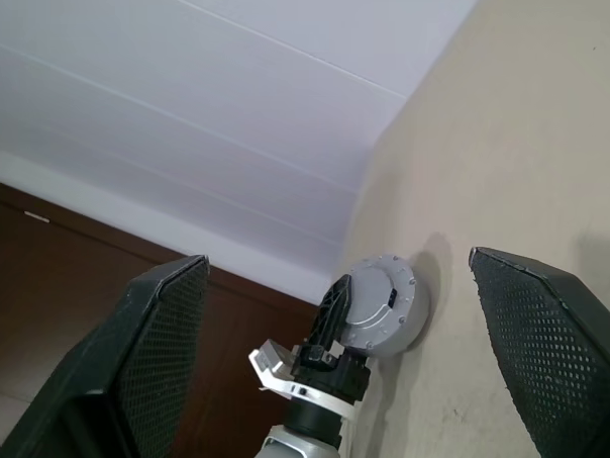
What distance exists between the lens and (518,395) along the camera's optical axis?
81 mm

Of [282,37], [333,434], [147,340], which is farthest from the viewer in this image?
[282,37]

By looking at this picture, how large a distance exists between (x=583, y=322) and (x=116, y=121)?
1.045 meters

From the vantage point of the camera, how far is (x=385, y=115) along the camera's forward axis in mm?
803

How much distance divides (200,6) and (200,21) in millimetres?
27

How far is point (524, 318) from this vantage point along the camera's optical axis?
7.8 centimetres

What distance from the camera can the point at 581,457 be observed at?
0.063 metres

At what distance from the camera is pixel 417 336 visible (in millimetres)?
325

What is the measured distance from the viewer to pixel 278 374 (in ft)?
1.077

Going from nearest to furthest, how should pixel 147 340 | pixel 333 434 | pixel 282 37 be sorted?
pixel 147 340, pixel 333 434, pixel 282 37

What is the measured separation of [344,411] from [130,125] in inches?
34.16

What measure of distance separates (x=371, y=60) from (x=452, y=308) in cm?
55.6

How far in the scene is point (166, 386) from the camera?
73mm

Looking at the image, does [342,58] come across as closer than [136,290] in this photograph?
No

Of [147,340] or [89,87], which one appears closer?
[147,340]

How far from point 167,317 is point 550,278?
0.235 ft

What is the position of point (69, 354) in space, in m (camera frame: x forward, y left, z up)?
(0.062, 0.037, -0.020)

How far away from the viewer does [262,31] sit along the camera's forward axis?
28.66 inches

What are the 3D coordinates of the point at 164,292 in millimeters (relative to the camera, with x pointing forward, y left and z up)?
(72, 26, -12)

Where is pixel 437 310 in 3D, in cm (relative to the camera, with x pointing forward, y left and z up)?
(32.6, -10.9, -6.7)

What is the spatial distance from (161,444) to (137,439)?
1.1 cm

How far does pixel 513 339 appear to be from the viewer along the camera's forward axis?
0.082 m

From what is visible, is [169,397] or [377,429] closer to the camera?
[169,397]
